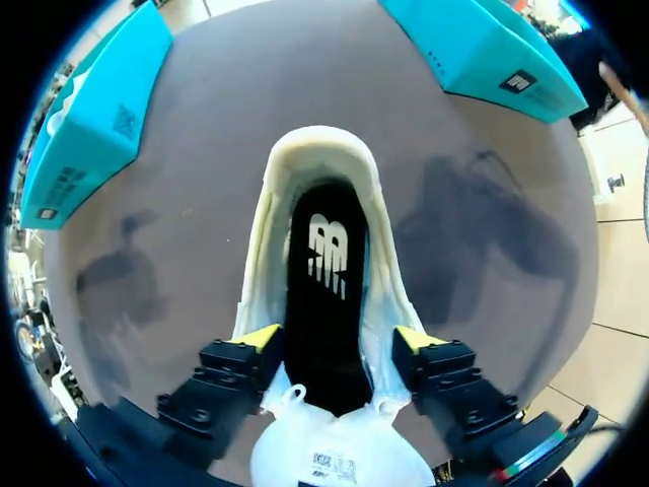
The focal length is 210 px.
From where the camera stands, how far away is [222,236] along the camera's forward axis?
178 mm

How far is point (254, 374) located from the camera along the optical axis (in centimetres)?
6.7

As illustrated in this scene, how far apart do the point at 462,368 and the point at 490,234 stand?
0.666 feet

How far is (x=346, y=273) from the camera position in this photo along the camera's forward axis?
5.76 inches

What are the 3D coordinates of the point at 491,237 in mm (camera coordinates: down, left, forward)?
(-14, -184, 210)

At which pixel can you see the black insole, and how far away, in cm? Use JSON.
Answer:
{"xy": [326, 304], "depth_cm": 14.6}

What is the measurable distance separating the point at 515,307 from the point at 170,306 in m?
0.438

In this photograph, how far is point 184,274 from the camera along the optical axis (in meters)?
0.174

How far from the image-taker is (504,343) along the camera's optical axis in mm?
220

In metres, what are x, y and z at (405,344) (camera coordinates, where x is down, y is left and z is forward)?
(0.045, -0.031, 0.091)

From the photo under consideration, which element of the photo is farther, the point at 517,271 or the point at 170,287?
the point at 517,271

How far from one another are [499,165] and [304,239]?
270mm

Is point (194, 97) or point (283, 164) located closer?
point (283, 164)

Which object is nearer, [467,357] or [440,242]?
[467,357]

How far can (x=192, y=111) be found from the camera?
0.168m

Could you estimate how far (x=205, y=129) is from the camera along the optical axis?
6.78 inches

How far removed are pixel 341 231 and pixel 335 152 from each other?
0.240 ft

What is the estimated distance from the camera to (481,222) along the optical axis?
208 millimetres
